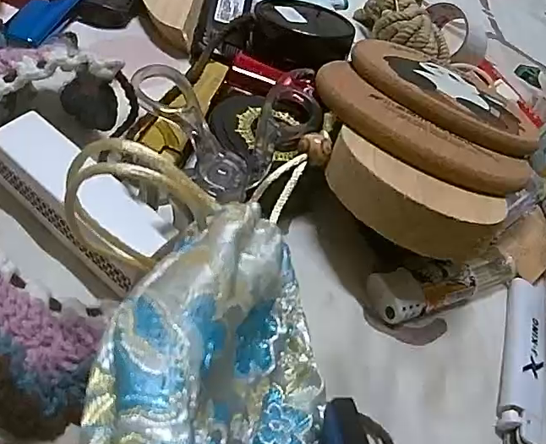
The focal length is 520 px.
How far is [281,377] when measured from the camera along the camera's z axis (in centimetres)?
10.3

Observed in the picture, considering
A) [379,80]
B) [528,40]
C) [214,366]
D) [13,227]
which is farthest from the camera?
[528,40]

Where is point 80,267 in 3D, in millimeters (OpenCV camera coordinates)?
(-57, 13, 145)

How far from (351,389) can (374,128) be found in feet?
0.284

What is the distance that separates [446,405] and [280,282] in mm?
93

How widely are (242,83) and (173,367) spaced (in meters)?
0.154

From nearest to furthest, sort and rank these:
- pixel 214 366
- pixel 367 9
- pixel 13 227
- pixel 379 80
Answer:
pixel 214 366 → pixel 13 227 → pixel 379 80 → pixel 367 9

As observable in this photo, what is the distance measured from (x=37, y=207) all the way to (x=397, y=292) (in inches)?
4.75

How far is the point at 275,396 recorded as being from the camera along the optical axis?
10.0 cm

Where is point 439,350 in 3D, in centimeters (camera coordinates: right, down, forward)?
(6.0, 4.5, 17.6)

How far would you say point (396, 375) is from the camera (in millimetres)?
162

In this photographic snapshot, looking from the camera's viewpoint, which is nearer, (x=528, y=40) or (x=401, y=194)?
(x=401, y=194)

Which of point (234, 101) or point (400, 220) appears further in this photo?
point (234, 101)

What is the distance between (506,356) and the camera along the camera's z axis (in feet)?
0.597

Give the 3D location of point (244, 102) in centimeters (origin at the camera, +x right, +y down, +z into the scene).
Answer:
(-1.1, -4.7, 19.8)

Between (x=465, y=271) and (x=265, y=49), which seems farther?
(x=265, y=49)

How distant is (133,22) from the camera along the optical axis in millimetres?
239

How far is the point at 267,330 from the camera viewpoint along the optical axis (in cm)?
10.4

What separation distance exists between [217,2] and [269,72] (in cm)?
5.9

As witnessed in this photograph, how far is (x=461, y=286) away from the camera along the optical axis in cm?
18.9

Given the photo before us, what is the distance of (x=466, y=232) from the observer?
16.0cm

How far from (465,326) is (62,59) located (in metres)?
0.174

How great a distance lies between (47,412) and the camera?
0.359 feet
